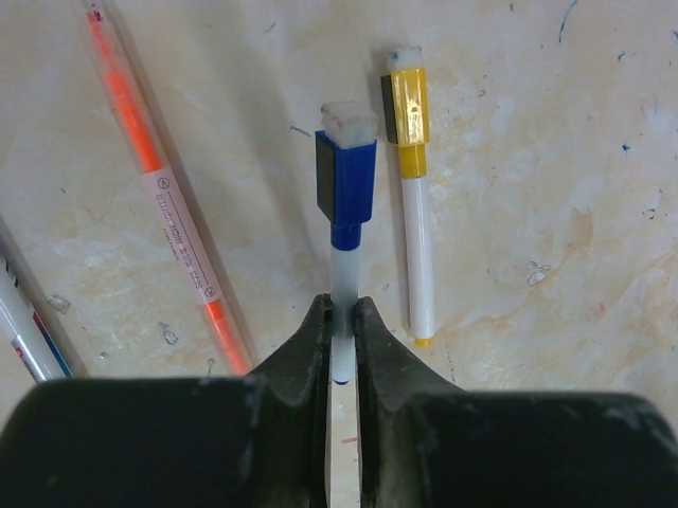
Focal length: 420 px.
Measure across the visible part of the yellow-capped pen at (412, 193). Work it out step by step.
Actual size: about 11.3 cm
Opposite edges: (401, 48), (425, 346)
Size in the image = sqrt((425 - 401)^2 + (346 - 48)^2) = 299 px
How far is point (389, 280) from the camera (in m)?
0.168
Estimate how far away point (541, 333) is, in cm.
19.3
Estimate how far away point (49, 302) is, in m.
0.145
